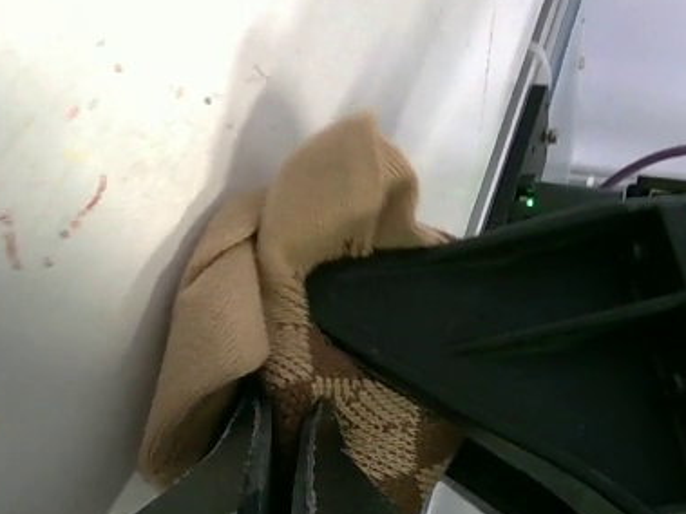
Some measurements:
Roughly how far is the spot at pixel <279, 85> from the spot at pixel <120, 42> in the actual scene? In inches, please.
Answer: 2.2 inches
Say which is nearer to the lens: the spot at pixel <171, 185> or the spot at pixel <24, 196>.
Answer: the spot at pixel <24, 196>
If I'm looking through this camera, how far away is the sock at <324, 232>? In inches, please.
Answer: 5.8 inches
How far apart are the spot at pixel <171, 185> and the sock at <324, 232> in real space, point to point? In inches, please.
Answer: 1.3 inches
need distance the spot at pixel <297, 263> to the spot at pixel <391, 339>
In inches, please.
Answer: 1.0 inches
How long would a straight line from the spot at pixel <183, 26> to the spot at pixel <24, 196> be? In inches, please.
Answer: 1.9 inches
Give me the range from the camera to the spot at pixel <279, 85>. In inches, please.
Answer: 6.7 inches
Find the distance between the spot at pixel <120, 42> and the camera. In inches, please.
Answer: 4.7 inches
